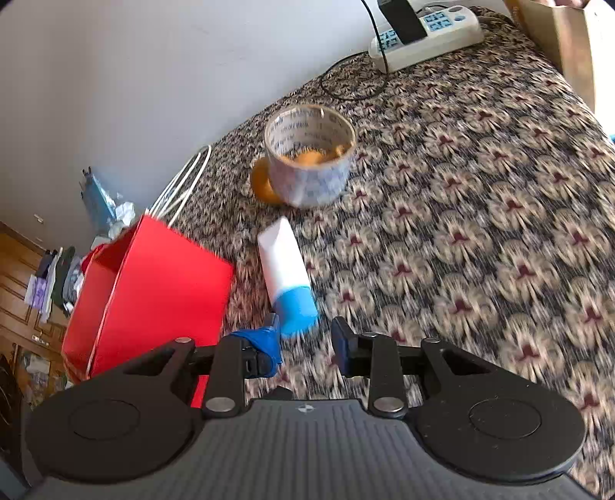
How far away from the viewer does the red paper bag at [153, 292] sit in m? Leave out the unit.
0.242
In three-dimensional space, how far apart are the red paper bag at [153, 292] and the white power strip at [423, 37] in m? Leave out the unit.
0.416
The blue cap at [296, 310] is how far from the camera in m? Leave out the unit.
0.213
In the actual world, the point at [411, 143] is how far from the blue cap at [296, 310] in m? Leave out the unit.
0.181
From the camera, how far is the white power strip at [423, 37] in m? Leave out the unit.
0.257
